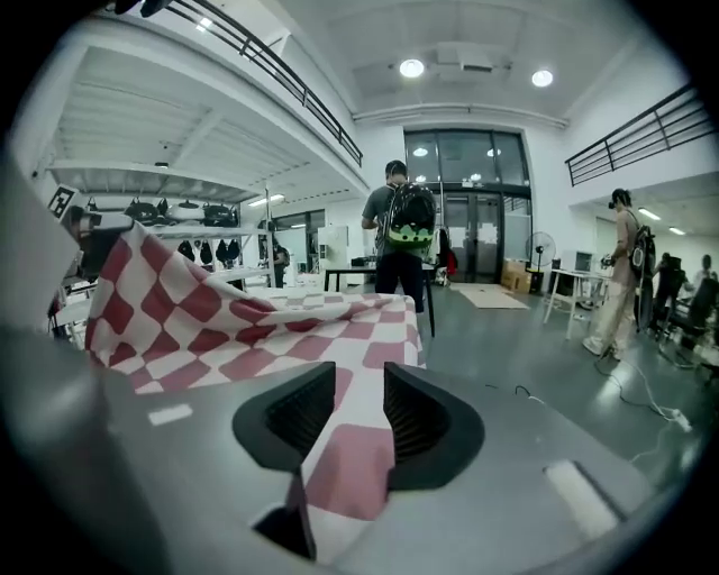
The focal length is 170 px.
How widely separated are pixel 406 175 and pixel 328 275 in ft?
3.890

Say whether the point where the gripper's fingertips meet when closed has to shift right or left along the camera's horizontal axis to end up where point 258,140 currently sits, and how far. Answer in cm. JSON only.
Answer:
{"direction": "left", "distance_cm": 150.0}

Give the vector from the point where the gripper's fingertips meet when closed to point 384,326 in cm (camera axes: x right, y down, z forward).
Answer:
(6.4, 5.5, 29.6)

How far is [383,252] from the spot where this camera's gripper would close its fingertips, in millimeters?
1218

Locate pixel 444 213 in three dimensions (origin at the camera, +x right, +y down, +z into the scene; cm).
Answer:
(218.9, -179.4, 405.1)

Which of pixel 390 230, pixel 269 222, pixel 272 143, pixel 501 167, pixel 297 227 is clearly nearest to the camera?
pixel 390 230

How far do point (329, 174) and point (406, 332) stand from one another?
3.406 meters

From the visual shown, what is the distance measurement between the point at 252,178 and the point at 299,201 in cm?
219.0

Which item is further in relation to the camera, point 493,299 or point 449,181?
point 449,181

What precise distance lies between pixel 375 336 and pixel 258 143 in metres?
3.115

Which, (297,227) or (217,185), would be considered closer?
(217,185)

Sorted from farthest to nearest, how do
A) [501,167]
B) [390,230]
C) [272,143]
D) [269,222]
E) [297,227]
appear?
[297,227]
[501,167]
[272,143]
[269,222]
[390,230]

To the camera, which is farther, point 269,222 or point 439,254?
point 439,254

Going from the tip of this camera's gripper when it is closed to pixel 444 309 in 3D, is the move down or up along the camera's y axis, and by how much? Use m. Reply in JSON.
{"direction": "down", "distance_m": 0.367}

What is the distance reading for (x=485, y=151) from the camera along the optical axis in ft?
11.046

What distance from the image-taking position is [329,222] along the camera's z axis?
4907 mm

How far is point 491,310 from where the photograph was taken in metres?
2.225

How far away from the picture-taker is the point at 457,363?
3.975 feet

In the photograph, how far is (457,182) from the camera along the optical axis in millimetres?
3767

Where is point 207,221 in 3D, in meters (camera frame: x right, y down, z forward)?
(-1.278, -0.500, 1.083)

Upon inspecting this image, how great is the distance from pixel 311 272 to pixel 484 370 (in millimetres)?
5438

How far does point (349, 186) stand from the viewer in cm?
355.2

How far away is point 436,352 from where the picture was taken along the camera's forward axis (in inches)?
55.55

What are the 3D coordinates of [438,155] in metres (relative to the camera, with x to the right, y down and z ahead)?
(2.149, -3.510, 3.838)

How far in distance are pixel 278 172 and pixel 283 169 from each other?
19.4 centimetres

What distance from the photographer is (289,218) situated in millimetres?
5638

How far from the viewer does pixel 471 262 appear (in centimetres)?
401.3
